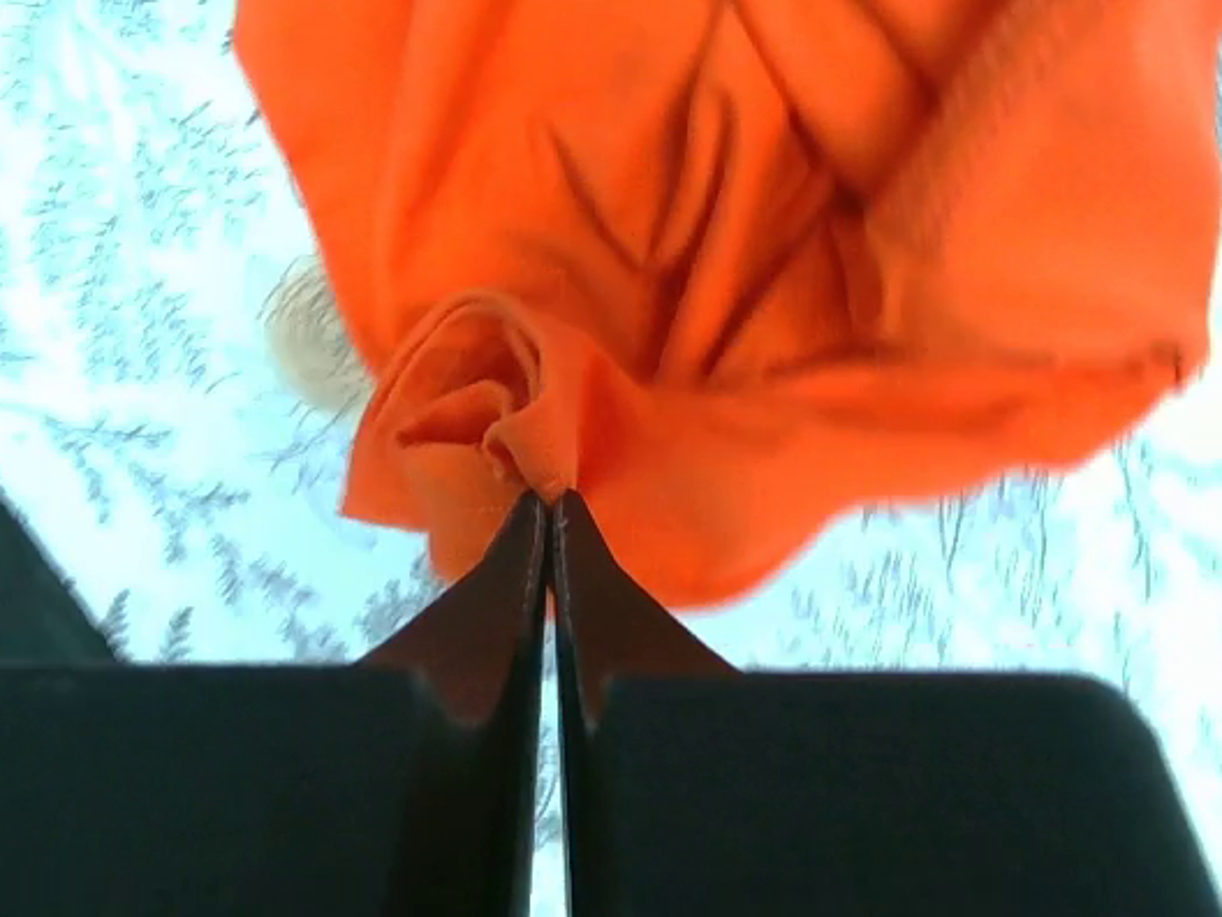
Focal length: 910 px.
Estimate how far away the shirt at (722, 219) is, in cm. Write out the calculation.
True span ≈ 17.6 cm
Endpoints: (311, 219), (1220, 219)
Span in pixels = 1220 − 311 = 909 px
Distance from the camera = focal length × true span ÷ span in pixels = 910 × 17.6 ÷ 909 = 17.6 cm
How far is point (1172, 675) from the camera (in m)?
0.195
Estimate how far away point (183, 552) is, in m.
0.248
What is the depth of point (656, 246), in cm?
18.9
